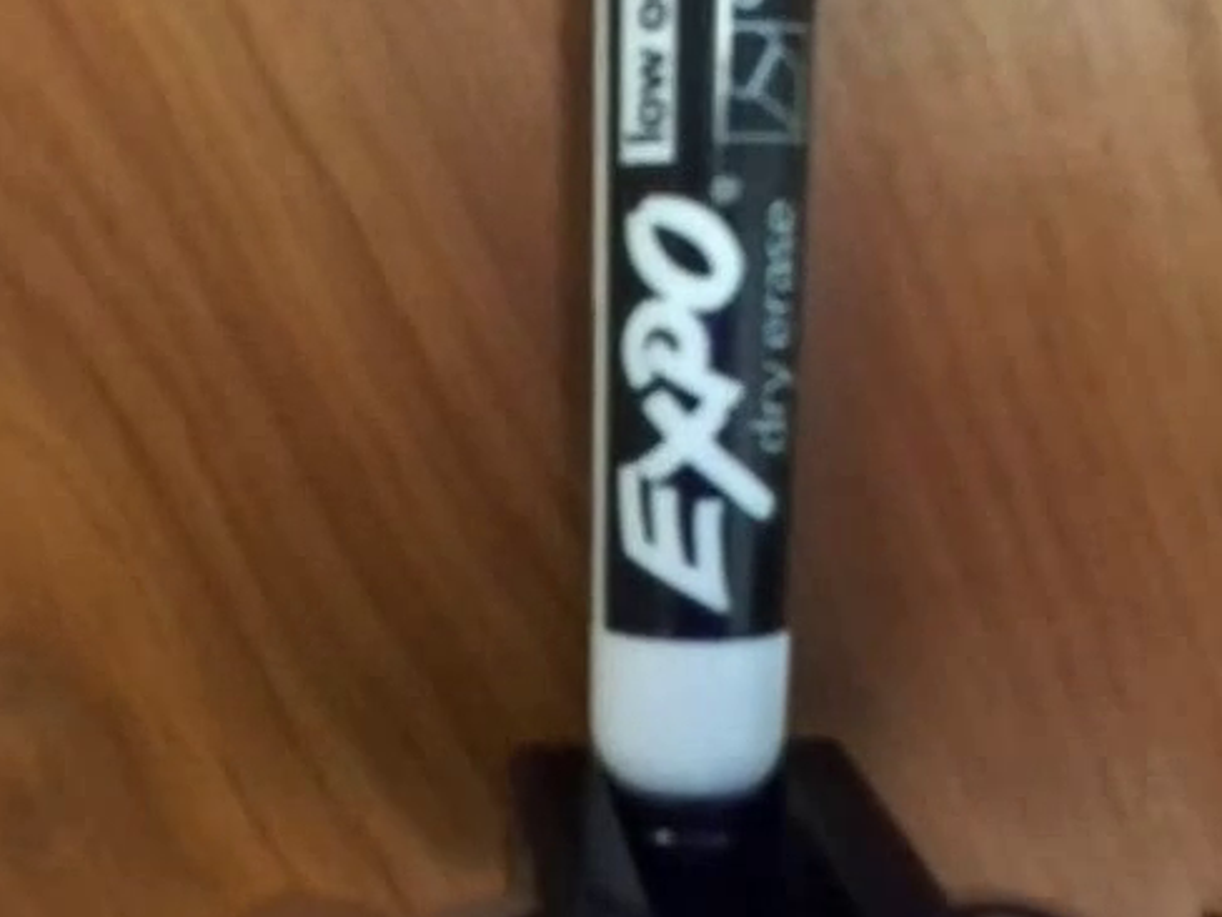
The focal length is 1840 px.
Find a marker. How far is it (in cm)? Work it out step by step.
Position in the image: (669, 427)
Edges: (596, 275), (802, 279)
Size in pixels = √((802 − 596)² + (279 − 275)²) = 206 px
True size ≈ 1.6 cm
Distance = focal length × true size ÷ size in pixels = 1840 × 1.6 ÷ 206 = 14.3 cm
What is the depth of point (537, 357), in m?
0.17
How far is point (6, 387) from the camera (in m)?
0.18
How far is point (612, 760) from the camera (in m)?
0.17
